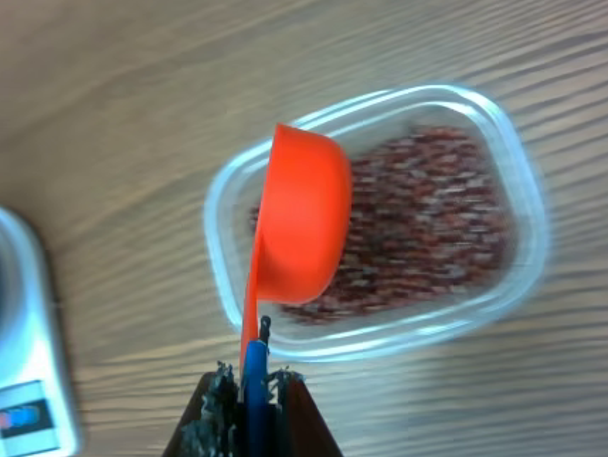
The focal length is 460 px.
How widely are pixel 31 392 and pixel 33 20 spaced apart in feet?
1.057

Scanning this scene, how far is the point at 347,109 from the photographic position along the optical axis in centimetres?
23.3

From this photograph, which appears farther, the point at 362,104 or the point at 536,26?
the point at 536,26

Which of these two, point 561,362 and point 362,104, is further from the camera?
point 561,362

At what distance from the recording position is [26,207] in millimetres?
380

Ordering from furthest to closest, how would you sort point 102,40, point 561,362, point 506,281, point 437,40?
point 102,40
point 437,40
point 561,362
point 506,281

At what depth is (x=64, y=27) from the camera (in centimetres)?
38.4

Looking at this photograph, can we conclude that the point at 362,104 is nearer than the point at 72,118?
Yes

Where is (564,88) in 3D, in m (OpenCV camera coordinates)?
(0.148, -0.080, 0.274)

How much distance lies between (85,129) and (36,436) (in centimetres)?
24.7

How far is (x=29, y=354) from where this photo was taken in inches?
13.38

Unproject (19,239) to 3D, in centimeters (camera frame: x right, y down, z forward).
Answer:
(-22.9, 0.9, 35.1)

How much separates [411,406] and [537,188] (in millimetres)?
151

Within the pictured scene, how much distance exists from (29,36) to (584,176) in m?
0.448

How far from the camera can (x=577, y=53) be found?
0.273 metres

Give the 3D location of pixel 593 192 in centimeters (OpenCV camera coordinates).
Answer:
(15.9, -2.0, 26.6)

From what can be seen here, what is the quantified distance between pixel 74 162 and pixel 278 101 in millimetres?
183

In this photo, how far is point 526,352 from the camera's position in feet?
0.884

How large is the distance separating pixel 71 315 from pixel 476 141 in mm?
321

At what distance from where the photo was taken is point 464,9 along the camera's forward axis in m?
0.293

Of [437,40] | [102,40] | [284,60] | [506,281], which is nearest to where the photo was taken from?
[506,281]

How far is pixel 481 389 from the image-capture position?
27.4 centimetres

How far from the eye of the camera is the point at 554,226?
270 mm
